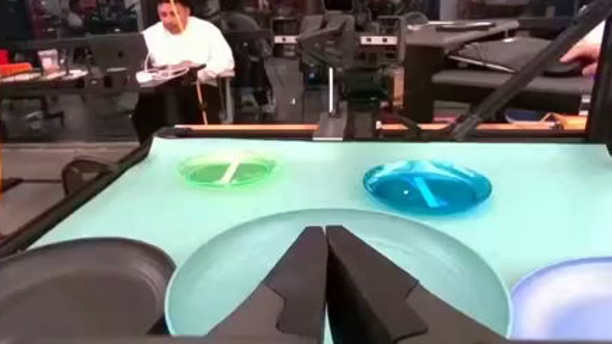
The camera depth at point <598, 288> is 396 millimetres.
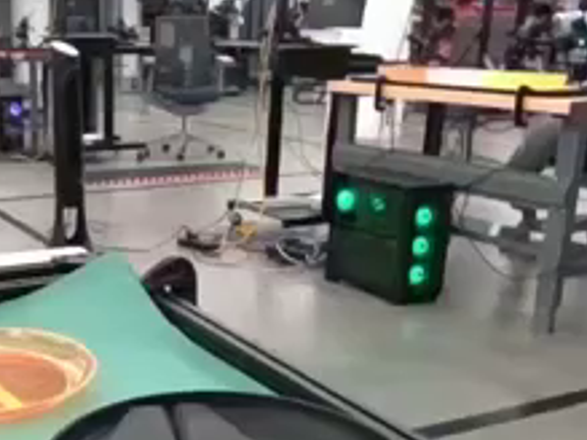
The camera depth at point <146, 156> is 5018 millimetres.
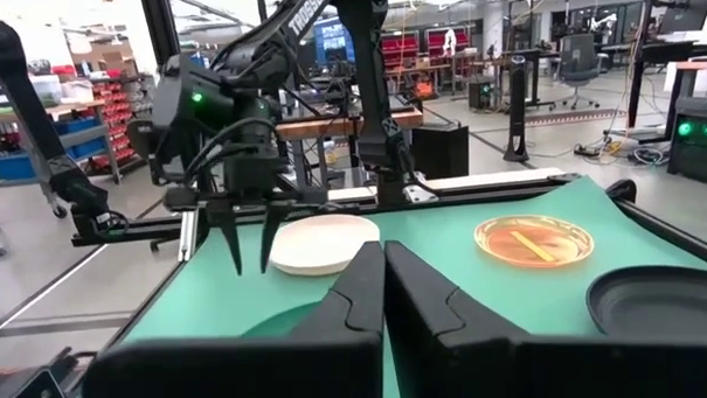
The camera depth at point <320, 208> is 738 millimetres.
